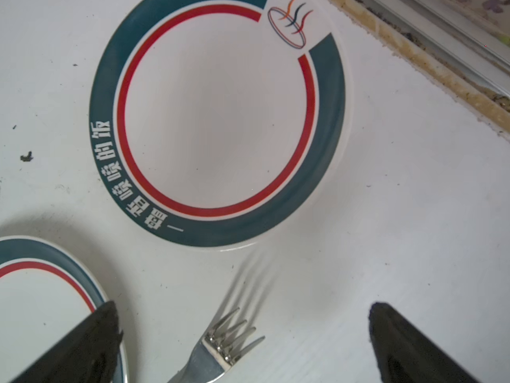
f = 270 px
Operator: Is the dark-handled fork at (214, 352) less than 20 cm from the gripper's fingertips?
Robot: yes
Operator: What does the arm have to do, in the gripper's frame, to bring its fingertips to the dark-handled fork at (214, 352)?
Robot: 1.6 cm to the left, 8.8 cm down, 3.8 cm forward
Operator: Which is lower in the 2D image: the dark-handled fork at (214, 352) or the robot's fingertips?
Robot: the dark-handled fork at (214, 352)
